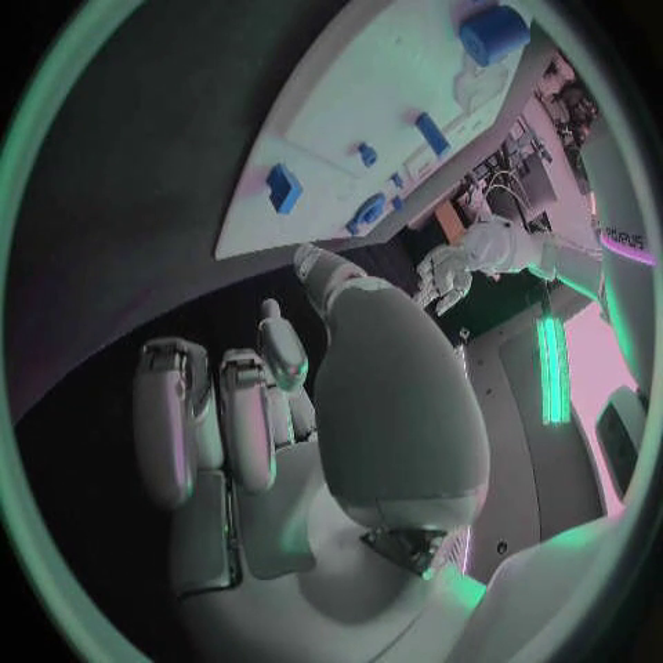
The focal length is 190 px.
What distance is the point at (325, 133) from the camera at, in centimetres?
9.7 centimetres

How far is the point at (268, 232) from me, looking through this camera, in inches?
7.3 inches

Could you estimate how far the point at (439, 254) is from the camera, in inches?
14.3 inches

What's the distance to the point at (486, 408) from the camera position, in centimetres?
135.0 centimetres

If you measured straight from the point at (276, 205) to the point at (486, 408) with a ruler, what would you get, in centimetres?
213.1 centimetres

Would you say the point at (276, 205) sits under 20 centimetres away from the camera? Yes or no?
yes

